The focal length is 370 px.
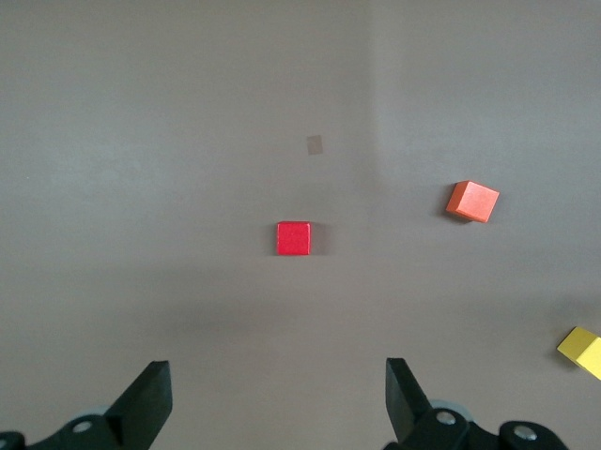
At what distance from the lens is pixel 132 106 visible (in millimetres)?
592

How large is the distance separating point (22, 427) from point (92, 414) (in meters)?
0.76

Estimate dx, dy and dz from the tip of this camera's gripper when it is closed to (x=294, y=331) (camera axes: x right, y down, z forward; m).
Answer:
(-0.005, 0.109, 0.444)

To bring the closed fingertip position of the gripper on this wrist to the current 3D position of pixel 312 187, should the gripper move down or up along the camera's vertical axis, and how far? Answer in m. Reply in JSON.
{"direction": "up", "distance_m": 0.129}

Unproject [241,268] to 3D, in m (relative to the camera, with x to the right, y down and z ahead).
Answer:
(-0.102, 0.066, 0.605)

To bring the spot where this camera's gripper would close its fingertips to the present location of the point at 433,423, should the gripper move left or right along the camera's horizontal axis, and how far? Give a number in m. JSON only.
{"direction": "right", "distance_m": 0.047}

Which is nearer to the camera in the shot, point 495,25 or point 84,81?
point 495,25

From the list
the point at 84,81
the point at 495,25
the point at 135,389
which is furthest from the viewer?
the point at 84,81

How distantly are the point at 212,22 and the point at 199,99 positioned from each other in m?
0.12

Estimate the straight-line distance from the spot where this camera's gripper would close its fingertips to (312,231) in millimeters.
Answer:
434

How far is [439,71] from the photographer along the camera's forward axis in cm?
56.4

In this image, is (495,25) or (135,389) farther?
(495,25)

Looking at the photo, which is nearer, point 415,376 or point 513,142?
point 513,142

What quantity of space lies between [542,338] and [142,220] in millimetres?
688

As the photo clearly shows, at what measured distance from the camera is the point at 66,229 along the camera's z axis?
61.5cm

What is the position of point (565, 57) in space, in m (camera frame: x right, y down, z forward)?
(0.402, -0.264, 0.554)

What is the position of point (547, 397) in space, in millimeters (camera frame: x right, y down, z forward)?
(404, 278, 596)

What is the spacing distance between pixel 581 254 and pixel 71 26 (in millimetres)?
901

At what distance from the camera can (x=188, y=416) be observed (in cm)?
63.0

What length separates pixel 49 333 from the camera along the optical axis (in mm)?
631

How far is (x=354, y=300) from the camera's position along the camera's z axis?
0.60 meters

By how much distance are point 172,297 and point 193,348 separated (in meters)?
0.10

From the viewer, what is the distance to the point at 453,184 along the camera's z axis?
0.58 m

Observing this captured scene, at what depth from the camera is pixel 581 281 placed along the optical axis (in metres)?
0.58

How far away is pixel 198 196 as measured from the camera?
0.60m

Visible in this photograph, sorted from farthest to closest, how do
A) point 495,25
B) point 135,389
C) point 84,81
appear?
1. point 84,81
2. point 495,25
3. point 135,389

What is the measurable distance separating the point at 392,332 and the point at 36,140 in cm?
67.6
